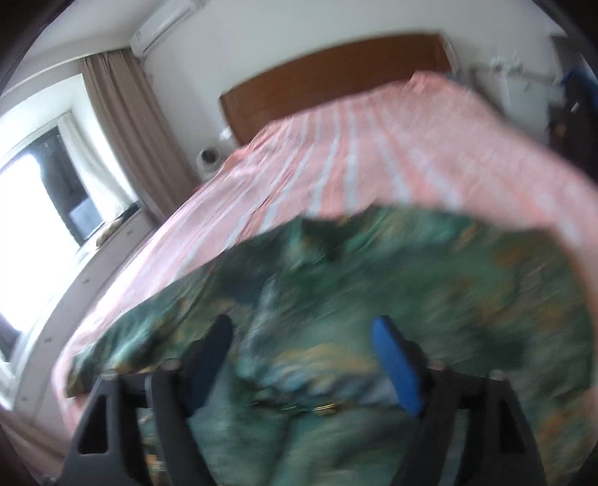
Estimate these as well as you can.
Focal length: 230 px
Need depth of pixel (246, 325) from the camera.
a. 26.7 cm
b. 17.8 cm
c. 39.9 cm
a.
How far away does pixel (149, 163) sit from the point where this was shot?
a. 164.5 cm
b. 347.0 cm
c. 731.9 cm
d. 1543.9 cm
a.
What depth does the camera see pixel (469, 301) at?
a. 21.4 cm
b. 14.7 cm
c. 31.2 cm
b.
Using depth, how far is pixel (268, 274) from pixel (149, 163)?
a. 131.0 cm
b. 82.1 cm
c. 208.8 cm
c.
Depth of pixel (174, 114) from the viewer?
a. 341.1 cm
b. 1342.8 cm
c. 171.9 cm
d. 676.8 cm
c.
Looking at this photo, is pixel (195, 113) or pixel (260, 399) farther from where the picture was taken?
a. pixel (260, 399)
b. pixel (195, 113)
b.
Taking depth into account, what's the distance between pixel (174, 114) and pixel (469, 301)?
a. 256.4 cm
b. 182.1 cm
a.
